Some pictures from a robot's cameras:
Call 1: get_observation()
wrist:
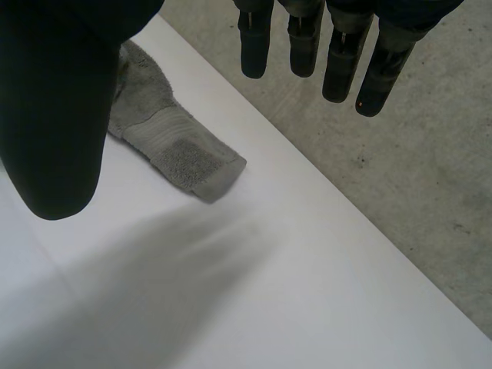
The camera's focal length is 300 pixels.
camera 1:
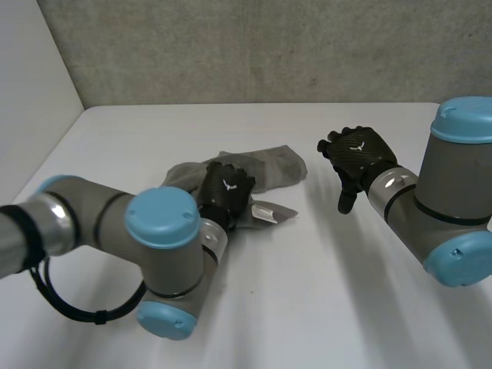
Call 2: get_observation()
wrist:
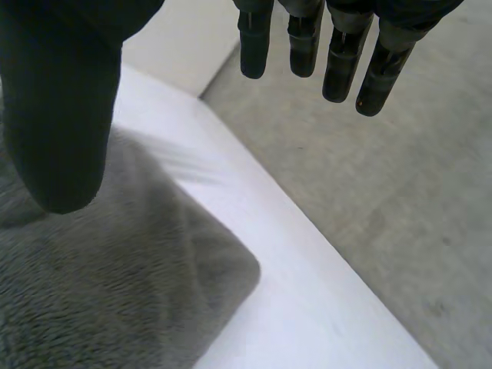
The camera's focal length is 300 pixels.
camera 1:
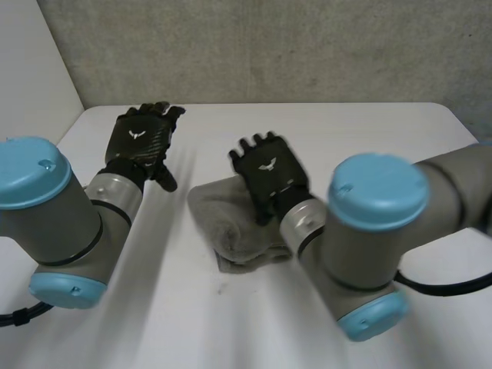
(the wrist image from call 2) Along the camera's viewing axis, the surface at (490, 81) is 0.536 m out.
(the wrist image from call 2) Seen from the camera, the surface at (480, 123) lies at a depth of 0.537 m.
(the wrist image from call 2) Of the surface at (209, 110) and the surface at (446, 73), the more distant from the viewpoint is the surface at (209, 110).
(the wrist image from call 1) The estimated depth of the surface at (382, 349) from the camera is 0.387 m.
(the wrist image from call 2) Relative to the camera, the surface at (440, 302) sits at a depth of 0.541 m.
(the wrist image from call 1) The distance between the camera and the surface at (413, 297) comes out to 0.506 m.
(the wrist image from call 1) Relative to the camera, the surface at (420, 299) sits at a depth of 0.514 m.
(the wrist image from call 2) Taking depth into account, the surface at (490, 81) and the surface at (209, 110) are 0.638 m apart.
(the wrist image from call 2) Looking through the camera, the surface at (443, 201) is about 0.556 m away.
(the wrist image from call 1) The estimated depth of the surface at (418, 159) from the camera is 0.553 m.
